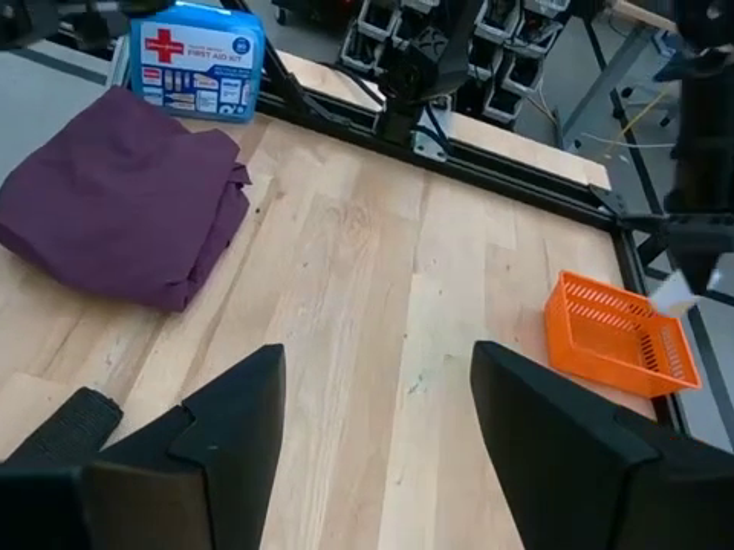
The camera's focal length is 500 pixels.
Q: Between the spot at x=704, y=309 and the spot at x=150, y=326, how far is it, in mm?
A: 2430
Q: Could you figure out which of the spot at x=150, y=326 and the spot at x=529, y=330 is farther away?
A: spot at x=529, y=330
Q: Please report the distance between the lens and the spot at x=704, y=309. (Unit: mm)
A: 2229
